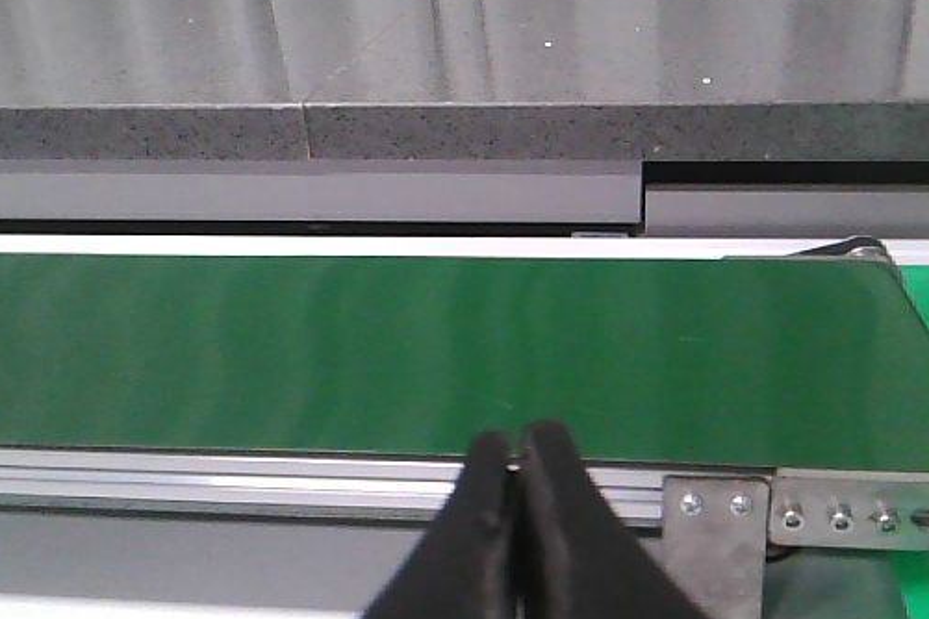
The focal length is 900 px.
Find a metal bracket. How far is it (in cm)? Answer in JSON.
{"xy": [714, 517], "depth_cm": 29.1}
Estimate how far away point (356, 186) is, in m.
0.631
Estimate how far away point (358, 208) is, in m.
0.639
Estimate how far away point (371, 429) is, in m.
0.318
